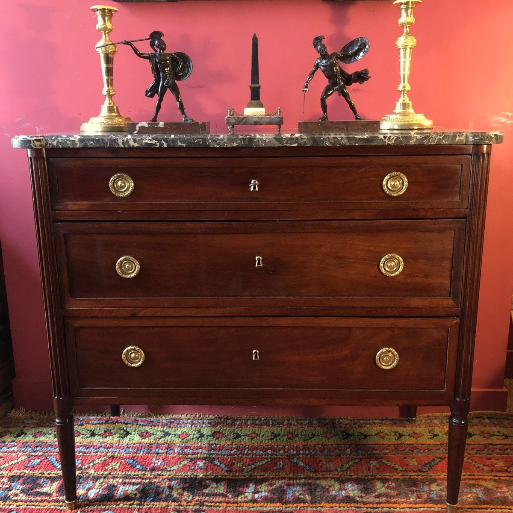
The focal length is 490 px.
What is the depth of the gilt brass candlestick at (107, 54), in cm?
144.2
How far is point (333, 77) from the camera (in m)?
1.426
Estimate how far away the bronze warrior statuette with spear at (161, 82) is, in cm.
142.8
